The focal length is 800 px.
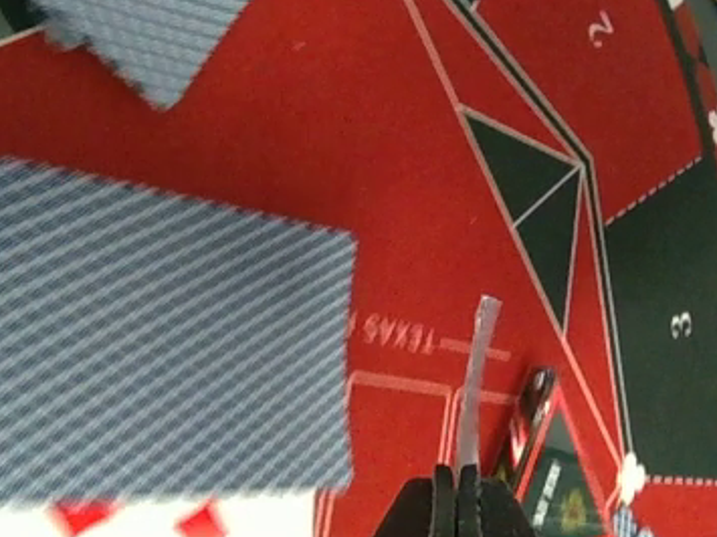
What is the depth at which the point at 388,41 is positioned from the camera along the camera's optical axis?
0.210m

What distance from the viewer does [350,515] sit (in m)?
0.199

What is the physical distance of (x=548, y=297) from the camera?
247 millimetres

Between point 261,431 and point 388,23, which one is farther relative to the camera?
point 388,23

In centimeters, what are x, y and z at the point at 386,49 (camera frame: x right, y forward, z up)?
(0.8, 20.9, 5.8)

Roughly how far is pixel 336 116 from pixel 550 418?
0.108m

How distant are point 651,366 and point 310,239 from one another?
15.5 centimetres

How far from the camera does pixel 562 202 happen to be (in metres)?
0.253

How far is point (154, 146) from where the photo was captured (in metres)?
0.171

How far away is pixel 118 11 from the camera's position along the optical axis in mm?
162

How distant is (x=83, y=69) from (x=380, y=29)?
79mm

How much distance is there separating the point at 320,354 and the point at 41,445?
0.064m

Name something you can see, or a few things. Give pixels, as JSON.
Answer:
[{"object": "edge-on card", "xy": [481, 362]}]

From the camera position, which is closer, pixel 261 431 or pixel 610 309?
pixel 261 431

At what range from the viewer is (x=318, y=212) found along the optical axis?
0.640 ft

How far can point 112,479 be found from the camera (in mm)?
159

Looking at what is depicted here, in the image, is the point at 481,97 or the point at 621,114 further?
the point at 621,114

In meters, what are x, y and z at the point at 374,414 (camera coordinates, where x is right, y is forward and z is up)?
(0.005, 0.204, -0.037)
